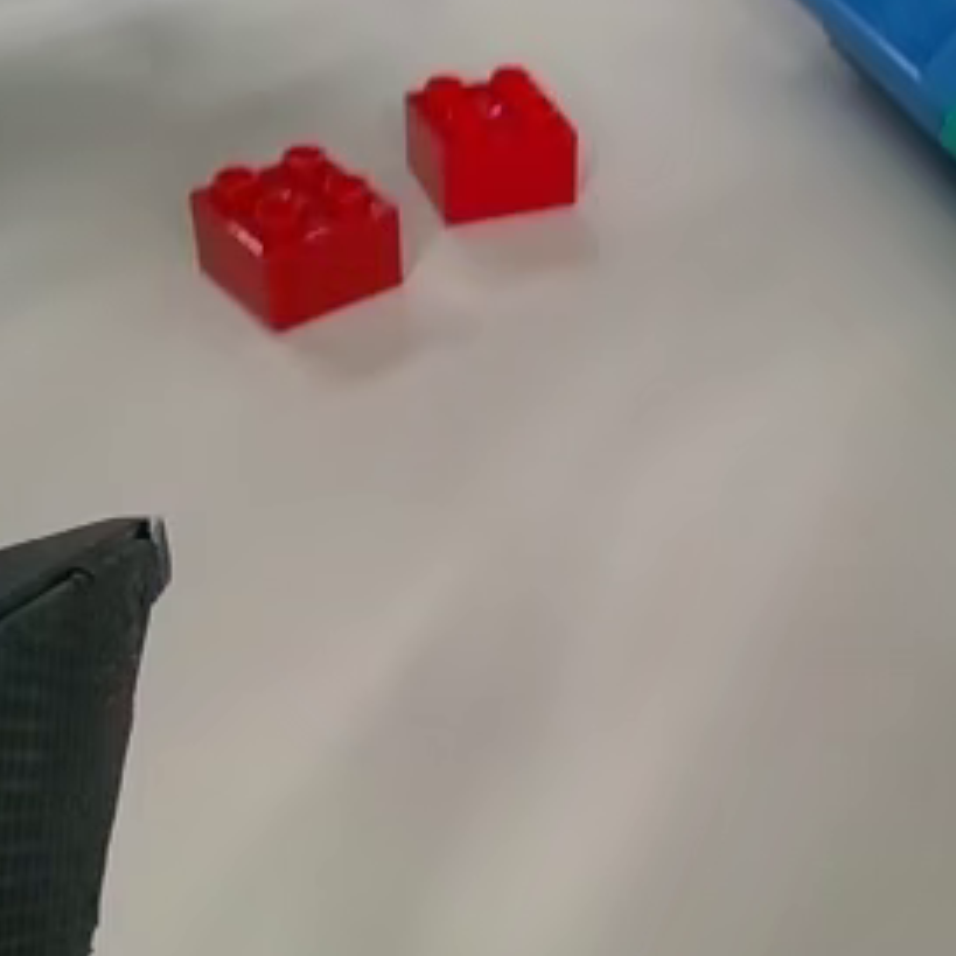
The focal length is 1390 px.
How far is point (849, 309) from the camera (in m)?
0.277
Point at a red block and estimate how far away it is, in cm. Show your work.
Location: (292, 236)
Opposite edges: (205, 265), (391, 203)
Span in pixels = √((391 − 205)² + (265 − 203)²) = 196 px
Actual span ≈ 3.9 cm
Depth = focal length × actual span ÷ span in pixels = 1390 × 3.9 ÷ 196 = 27.7 cm
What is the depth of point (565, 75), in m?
0.355
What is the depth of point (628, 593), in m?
0.216
